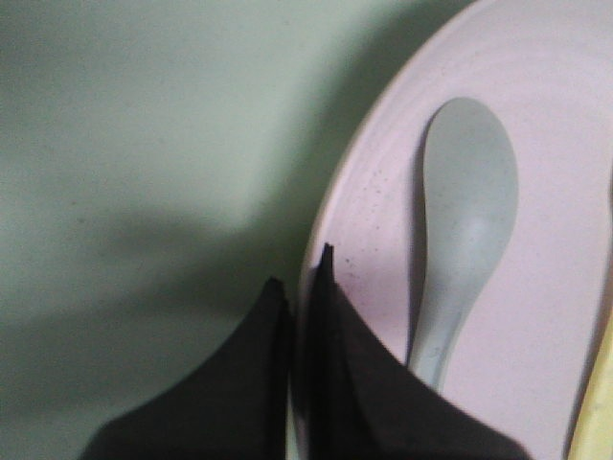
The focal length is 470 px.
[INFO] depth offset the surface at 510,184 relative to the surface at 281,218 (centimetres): 2.6
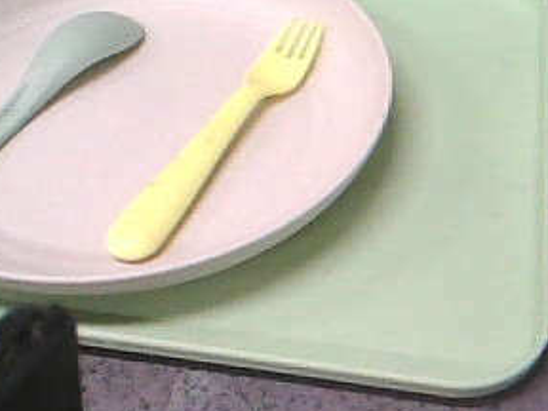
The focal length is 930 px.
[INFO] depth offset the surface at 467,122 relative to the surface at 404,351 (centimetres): 8.2
